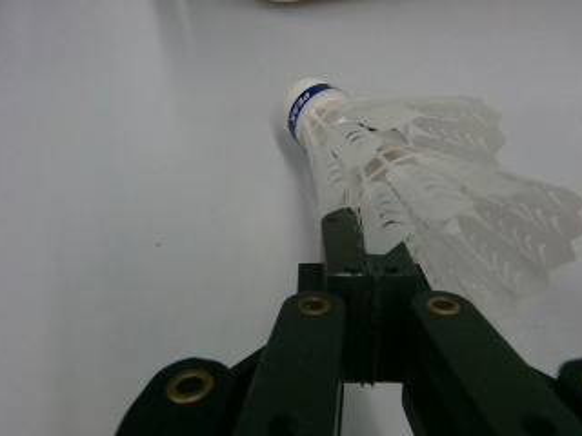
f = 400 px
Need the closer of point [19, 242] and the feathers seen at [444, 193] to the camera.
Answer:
The nearer one is the feathers seen at [444, 193].
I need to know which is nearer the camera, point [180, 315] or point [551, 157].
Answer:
Point [180, 315] is the nearer one.
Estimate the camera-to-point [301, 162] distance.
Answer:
6 inches, roughly.
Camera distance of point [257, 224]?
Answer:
6 inches or so.
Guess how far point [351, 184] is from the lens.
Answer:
Somewhere near 4 inches.
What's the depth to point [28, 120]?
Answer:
Point [28, 120] sits about 7 inches away.
